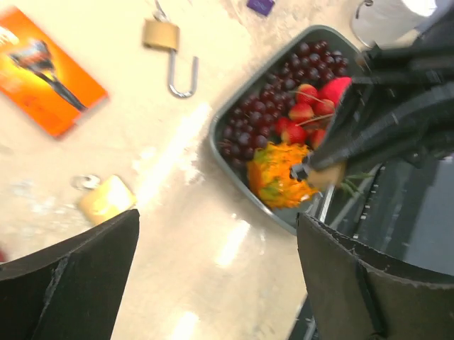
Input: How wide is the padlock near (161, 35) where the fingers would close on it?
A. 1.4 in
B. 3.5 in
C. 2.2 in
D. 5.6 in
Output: C
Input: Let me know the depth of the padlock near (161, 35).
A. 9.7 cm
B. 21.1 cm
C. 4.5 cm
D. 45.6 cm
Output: D
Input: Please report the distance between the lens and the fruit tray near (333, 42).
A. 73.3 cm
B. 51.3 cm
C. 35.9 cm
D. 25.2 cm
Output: B
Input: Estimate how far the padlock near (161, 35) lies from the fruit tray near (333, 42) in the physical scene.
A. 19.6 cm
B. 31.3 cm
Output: B
